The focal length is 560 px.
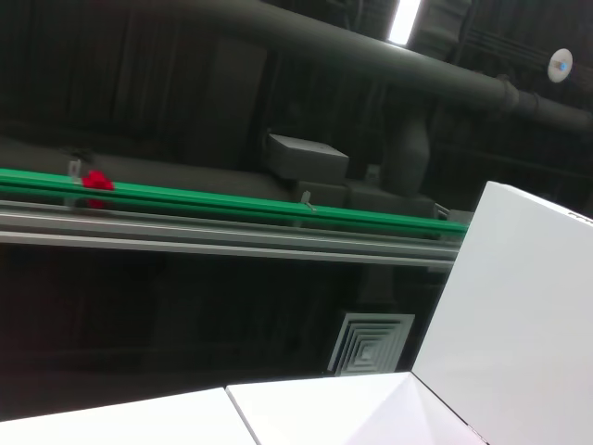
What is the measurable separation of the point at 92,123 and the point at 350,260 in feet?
4.647

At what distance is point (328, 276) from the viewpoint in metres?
3.087

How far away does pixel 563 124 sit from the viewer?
4.278m

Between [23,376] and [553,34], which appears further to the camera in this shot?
[553,34]

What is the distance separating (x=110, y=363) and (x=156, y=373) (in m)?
0.249

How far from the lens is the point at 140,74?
275.6cm

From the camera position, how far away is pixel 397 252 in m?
2.859

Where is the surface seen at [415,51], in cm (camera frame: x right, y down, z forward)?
(65.8, -92.1, 299.5)

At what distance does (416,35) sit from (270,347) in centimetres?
186.1

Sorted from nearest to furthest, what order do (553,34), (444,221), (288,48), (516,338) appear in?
1. (516,338)
2. (288,48)
3. (444,221)
4. (553,34)

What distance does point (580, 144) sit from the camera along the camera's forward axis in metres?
4.553

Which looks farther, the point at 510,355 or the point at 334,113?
the point at 334,113

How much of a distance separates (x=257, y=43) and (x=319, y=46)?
281 millimetres

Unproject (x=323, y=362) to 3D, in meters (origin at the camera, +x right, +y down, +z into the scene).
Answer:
(0.189, 0.783, 3.229)

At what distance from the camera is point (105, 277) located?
2.613 m

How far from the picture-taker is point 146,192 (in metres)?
2.106

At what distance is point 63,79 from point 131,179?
2.357ft

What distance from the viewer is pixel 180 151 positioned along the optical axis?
2.847 m

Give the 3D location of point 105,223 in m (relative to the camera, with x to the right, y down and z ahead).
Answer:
(-0.661, -0.008, 2.021)

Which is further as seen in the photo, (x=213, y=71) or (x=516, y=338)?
(x=213, y=71)

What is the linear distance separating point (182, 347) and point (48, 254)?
33.71 inches

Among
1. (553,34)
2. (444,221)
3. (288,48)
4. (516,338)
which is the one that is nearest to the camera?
(516,338)

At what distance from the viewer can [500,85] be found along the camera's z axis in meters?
3.153
